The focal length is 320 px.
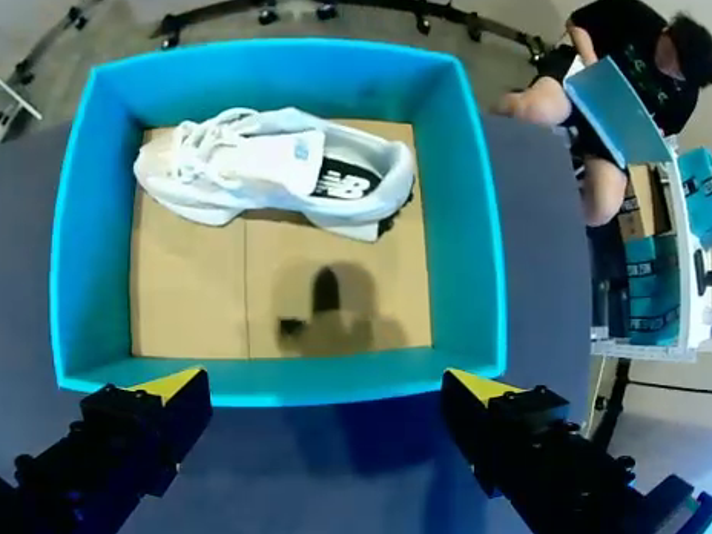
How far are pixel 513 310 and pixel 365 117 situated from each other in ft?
1.052

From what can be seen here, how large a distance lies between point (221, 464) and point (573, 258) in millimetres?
583

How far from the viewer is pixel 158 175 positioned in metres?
0.264

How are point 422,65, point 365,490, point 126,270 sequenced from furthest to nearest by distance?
point 365,490, point 126,270, point 422,65

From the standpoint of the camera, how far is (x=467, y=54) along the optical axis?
1431mm

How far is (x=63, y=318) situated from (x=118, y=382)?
0.072 m

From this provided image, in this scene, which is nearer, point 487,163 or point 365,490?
point 487,163

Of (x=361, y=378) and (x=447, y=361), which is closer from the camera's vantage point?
(x=361, y=378)

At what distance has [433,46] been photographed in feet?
4.553

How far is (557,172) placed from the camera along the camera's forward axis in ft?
1.492

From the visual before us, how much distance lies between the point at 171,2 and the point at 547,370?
1.849m

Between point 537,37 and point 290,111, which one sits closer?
point 290,111

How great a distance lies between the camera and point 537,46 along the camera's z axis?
1529 mm

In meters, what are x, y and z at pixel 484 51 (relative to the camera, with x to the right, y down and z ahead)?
(0.778, -1.231, 1.464)

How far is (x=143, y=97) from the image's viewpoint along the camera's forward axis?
0.259 meters

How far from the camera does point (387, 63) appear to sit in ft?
0.889

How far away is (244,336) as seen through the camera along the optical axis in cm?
33.0

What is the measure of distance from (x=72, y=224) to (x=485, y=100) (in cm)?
172.3

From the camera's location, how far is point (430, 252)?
37.0 centimetres

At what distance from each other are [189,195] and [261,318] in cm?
15.0

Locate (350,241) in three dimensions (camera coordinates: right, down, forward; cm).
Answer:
(-0.6, -2.8, 36.3)

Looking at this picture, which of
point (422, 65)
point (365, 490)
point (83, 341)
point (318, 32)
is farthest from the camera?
point (318, 32)

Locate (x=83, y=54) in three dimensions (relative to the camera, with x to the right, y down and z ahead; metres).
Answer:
(-1.463, -1.171, 0.987)
